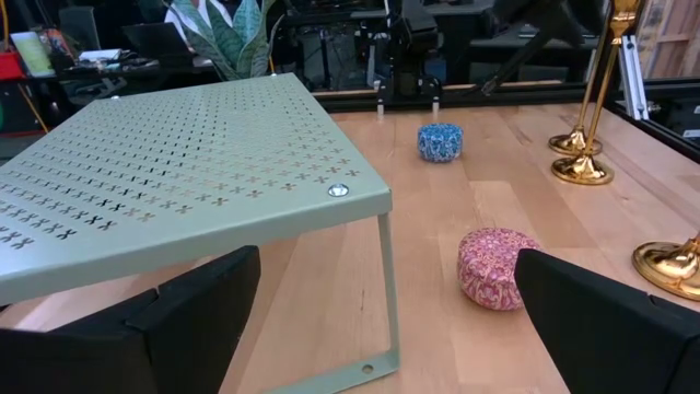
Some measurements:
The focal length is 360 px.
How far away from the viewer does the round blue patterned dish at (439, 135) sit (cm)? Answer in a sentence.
Seen from the camera, the round blue patterned dish at (439, 135) lies at a depth of 48.8 centimetres.

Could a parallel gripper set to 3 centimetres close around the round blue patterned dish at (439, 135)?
no

